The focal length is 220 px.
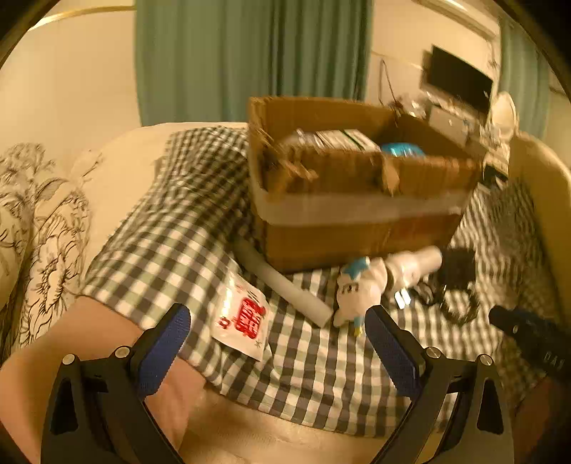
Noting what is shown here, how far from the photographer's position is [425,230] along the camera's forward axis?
8.33 inches

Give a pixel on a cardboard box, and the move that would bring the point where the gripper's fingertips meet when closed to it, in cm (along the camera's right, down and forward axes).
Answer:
[357,211], offset (6.5, -6.2, 3.9)

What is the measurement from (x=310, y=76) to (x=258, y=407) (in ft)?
7.516

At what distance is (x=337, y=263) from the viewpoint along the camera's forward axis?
8.96 inches

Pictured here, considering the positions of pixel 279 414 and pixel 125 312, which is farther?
pixel 279 414

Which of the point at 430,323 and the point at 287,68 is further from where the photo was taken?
the point at 287,68

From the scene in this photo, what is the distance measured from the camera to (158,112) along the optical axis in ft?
2.451

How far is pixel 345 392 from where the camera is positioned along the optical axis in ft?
0.485

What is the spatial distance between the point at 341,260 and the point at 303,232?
0.066m

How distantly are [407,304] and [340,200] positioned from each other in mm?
152

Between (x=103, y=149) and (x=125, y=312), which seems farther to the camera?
(x=103, y=149)

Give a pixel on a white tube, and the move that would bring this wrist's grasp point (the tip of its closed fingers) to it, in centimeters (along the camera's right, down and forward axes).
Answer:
[282, 281], offset (0.6, 0.2, 8.6)

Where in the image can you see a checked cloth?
(171, 242)

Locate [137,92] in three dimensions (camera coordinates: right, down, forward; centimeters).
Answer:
(-52.8, -57.3, 55.5)

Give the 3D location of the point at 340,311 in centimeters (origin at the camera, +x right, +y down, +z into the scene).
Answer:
(6.0, 6.3, 19.5)

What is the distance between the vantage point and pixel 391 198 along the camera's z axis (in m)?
0.163

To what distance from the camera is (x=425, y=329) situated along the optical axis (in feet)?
0.615

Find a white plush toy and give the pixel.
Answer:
[361,289]

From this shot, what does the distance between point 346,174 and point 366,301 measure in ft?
0.356

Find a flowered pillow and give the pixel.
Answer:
(39, 250)

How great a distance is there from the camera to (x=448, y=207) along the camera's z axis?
0.618 ft

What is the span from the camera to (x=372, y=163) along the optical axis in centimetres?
13.7
